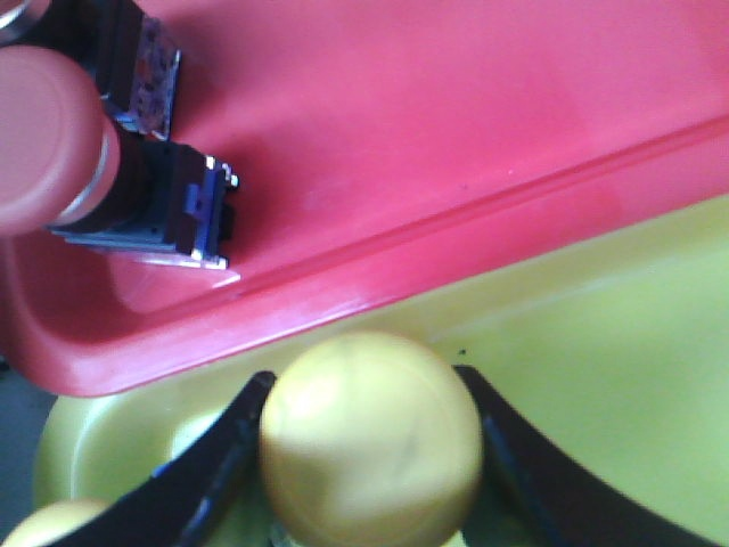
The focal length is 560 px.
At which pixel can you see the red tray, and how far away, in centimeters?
(455,125), 18.0 centimeters

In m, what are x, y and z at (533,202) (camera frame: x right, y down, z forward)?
(0.044, -0.015, 0.144)

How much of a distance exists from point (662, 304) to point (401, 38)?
0.383 feet

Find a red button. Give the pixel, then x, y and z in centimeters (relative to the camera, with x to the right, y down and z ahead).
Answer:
(46, 141), at (-6.1, -2.3, 11.0)

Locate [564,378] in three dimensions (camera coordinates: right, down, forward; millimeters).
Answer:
(59, 35, 165)

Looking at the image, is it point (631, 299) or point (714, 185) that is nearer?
point (714, 185)

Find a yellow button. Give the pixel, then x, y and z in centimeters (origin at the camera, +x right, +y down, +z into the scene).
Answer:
(370, 450), at (0.2, 3.0, 8.8)

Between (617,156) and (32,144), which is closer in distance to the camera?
(32,144)

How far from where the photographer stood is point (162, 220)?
146 mm

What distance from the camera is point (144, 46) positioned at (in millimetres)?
172

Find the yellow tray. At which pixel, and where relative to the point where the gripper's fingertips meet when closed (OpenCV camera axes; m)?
(594, 341), offset (0.065, -0.008, 0.049)

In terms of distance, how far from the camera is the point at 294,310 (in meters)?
0.15

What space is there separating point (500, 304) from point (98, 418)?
0.384 feet

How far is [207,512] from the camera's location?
0.07m

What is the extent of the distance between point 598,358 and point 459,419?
0.09 m

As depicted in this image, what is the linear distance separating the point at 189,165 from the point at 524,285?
0.325 ft

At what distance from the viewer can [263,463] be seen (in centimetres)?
8.9

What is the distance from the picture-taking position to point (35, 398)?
0.19m

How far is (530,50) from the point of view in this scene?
181 mm

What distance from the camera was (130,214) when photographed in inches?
5.59

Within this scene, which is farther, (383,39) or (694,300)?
(383,39)
